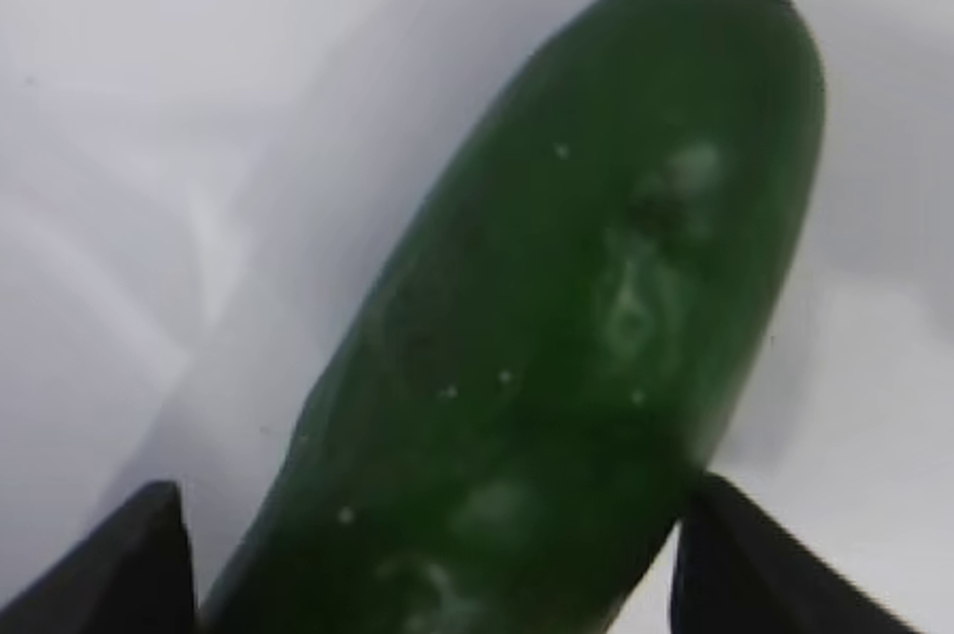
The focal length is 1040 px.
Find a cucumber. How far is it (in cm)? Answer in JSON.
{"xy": [537, 437], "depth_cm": 9.3}
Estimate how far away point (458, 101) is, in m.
0.124
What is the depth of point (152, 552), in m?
0.101
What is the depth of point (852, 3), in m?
0.106
